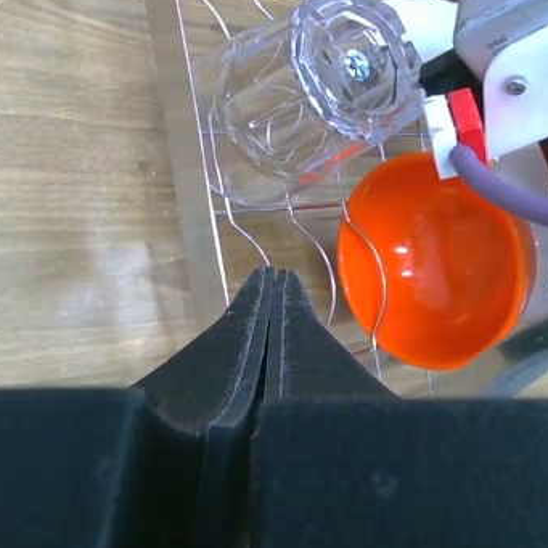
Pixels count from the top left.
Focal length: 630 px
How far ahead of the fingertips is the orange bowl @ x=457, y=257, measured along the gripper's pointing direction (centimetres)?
11.5

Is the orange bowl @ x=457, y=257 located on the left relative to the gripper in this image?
no

